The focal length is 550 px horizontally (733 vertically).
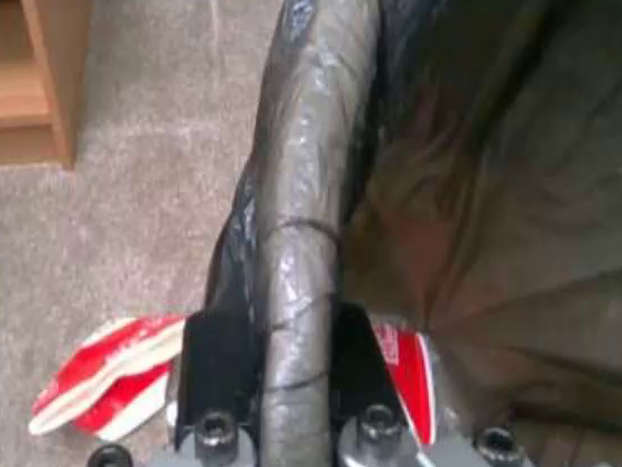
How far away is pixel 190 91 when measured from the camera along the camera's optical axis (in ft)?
2.50

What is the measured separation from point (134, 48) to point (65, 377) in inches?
17.18

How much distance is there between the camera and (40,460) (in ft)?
1.61

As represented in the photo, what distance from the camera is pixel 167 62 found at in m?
0.79

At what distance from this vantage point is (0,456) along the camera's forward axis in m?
0.49

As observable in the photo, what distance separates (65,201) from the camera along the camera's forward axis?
0.65 metres

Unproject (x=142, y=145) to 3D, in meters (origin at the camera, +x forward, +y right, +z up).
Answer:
(0.700, -0.221, 0.086)

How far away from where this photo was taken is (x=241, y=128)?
0.74m

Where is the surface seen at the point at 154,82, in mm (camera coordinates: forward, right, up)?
(759, -221, 159)

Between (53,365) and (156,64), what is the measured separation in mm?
376

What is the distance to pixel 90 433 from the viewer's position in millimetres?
509

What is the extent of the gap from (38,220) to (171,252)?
0.550ft

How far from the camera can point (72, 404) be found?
17.99 inches

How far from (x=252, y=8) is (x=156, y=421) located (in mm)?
543

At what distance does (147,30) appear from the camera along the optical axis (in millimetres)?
819

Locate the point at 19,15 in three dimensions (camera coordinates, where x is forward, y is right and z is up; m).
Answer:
(0.719, -0.403, 0.229)

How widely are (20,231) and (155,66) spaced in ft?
0.89
